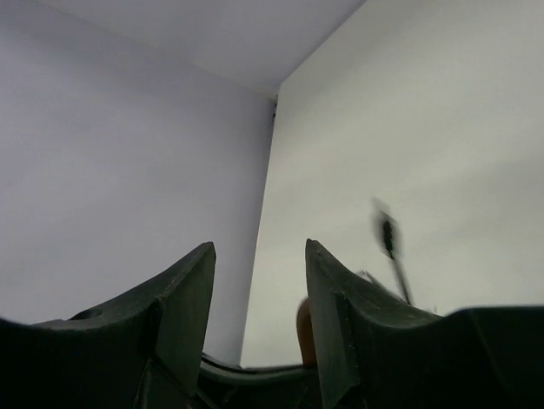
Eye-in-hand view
more distant of point 290,274 / point 377,390: point 290,274
camera-to-point 31,315 distance (cm): 57.5
point 126,281 vs point 467,108 nearer camera: point 467,108
point 72,280 camera distance (cm): 61.3
point 162,291 depth from viewpoint (cm): 9.1
